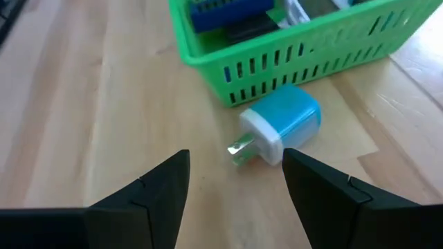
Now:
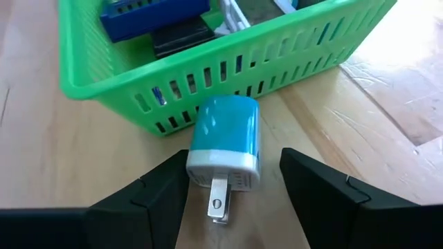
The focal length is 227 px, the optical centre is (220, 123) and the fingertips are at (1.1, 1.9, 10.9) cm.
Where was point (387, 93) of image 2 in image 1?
[435, 80]
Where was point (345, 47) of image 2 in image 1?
[395, 38]
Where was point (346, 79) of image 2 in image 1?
[394, 68]
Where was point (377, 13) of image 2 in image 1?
[428, 7]
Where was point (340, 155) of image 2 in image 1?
[382, 129]
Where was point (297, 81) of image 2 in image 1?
[348, 68]
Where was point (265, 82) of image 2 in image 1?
[319, 66]
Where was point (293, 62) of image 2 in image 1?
[346, 50]
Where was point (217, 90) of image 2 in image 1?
[281, 70]
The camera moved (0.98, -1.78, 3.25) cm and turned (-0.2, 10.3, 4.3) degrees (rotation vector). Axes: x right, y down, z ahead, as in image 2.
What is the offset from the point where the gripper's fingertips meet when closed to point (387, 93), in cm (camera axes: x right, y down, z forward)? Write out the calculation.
In image 1: (435, 80)
Lens distortion: small
With the camera's turn undone = (435, 80) rotated by (0.2, -10.3, -4.3) degrees = (365, 72)
Shift in x = 365 − 387 = -22 px
Pixels from centre = 365 − 220 = 145 px
Depth = (focal length × move right − pixels from centre × move ahead) / shift = (227 × 0.98 − 145 × 3.25) / (-22) = (222.46 − 471.25) / (-22) = -248.79 / (-22) = 11.3 cm
Right of the camera ≈ 8.5 cm
Down from the camera ≈ -1.5 cm
From the fingertips = (right, down, depth) − fingertips = (8.5, -1.5, 11.3) − (1.1, 1.9, 10.9) = (7.4, -3.4, 0.4) cm
Between the fingers? no
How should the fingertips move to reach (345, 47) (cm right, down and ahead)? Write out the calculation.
In image 1: (395, 38)
Lens distortion: small
With the camera's turn undone = (395, 38) rotated by (0.2, -10.3, -4.3) degrees = (332, 36)
Shift in x = 332 − 345 = -13 px
Pixels from centre = 332 − 220 = 112 px
Depth = (focal length × move right − pixels from centre × move ahead) / shift = (227 × 0.98 − 112 × 3.25) / (-13) = (222.46 − 364) / (-13) = -141.54 / (-13) = 10.9 cm
Right of the camera = (x − centre x) × depth / focal length = (345 − 220) × 10.9 / 227 = 6.0 cm
Down from the camera = (y − centre y) × depth / focal length = (47 − 123) × 10.9 / 227 = -3.6 cm
From the fingertips = (right, down, depth) − fingertips = (6.0, -3.6, 10.9) − (1.1, 1.9, 10.9) = (4.9, -5.5, 0.0) cm
Between the fingers? no
